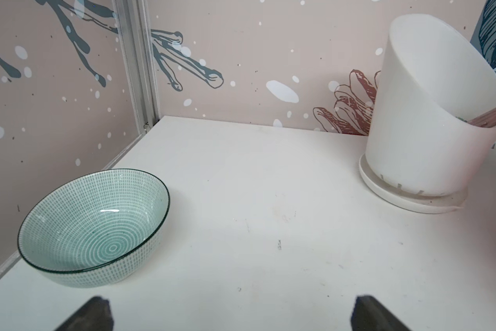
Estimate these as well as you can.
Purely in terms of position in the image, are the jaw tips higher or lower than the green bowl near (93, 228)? The jaw tips are lower in the image.
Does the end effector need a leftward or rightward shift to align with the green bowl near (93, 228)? For the green bowl, it's left.
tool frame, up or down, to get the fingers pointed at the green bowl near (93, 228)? Shift down.
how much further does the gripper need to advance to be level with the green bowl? About 13.4 cm.
